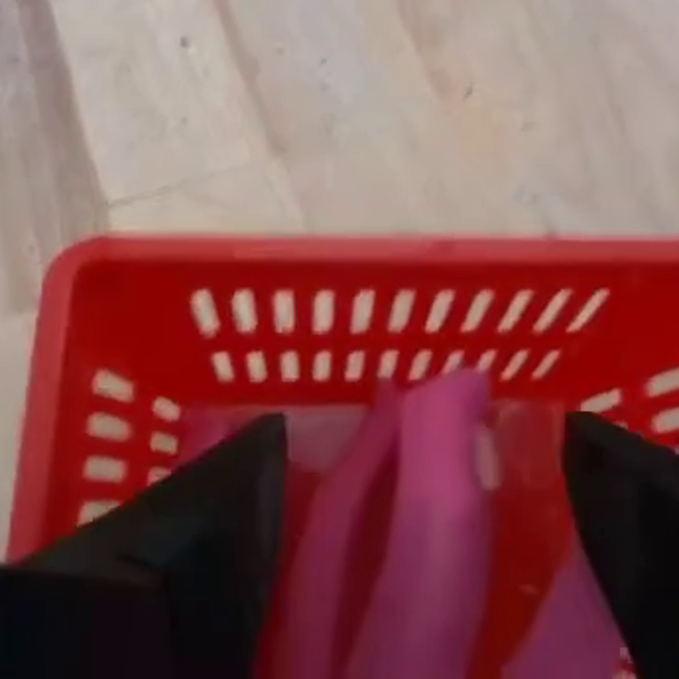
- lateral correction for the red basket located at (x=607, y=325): right 35 mm
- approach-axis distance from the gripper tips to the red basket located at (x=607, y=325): 15 mm
